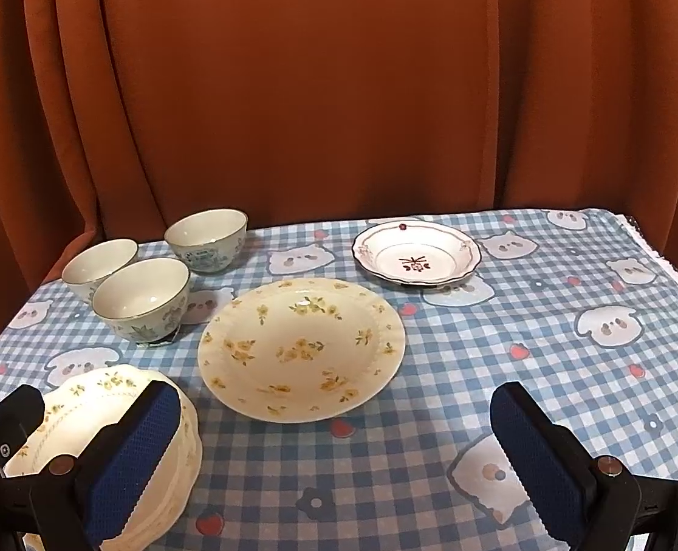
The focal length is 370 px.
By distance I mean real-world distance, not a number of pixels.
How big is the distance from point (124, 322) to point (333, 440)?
0.238m

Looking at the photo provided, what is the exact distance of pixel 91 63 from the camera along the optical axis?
420 mm

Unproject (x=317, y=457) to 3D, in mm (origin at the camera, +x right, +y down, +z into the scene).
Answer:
(-18, 151, 286)

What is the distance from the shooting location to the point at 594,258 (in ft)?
1.716

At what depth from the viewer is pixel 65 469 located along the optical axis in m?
0.059

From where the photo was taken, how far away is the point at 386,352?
0.341m

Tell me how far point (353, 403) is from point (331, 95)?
450 millimetres

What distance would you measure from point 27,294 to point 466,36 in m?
0.951

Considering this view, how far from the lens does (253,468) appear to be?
0.905 ft

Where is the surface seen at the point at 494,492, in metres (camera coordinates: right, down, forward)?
(0.123, 0.172, 0.242)

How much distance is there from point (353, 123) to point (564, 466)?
1.868ft

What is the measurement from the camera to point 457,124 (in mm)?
555

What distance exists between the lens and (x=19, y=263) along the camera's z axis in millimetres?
552

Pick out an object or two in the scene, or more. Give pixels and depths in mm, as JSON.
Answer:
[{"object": "table", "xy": [641, 300], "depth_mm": 419}, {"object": "small red-patterned plate", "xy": [417, 251], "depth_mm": 547}, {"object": "round yellow-flowered plate", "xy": [301, 349], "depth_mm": 389}]

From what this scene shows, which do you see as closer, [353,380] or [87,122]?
[353,380]

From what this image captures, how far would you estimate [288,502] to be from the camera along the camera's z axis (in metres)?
0.250

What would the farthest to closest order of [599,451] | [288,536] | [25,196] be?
[25,196] > [599,451] > [288,536]

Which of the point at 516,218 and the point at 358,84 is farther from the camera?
the point at 516,218
